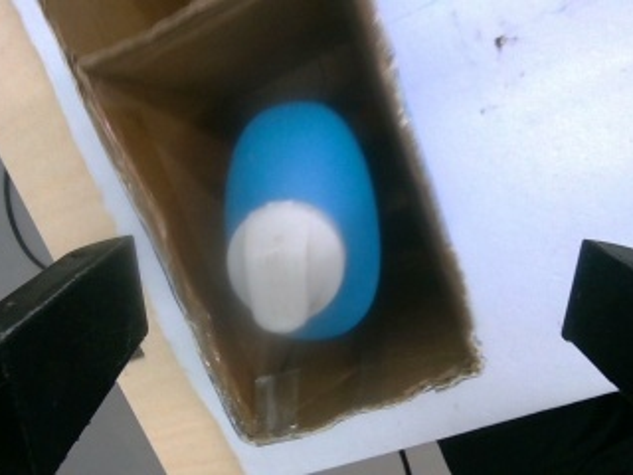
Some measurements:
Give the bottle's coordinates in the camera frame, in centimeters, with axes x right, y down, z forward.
-0.2, -0.3, 11.2
